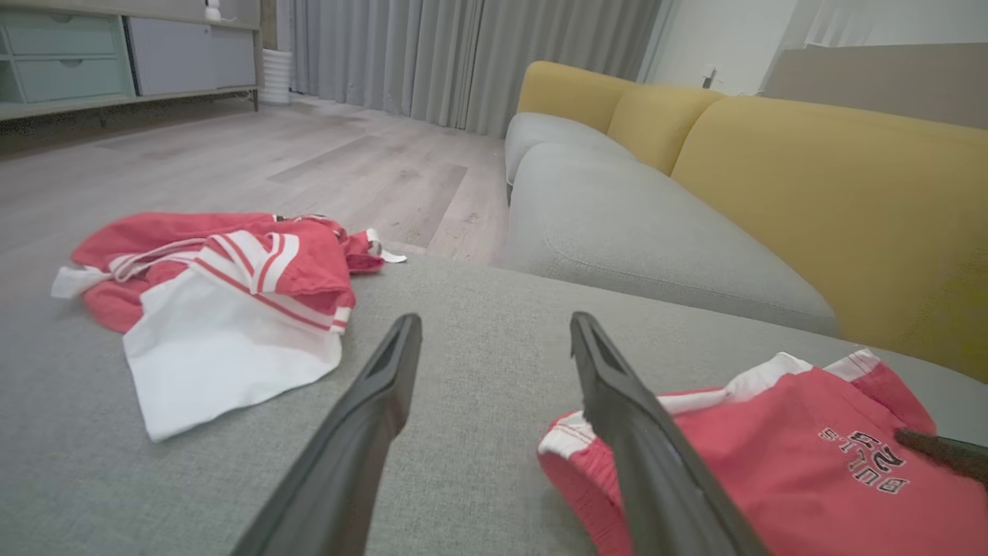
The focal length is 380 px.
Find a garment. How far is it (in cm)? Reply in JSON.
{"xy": [221, 290], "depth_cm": 24.9}
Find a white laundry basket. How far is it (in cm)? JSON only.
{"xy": [275, 59], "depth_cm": 255.3}
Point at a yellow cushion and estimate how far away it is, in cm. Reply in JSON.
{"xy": [852, 186], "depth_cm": 72.2}
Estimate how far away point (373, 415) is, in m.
0.075
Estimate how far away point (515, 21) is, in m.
3.053
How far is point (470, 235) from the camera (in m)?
1.418
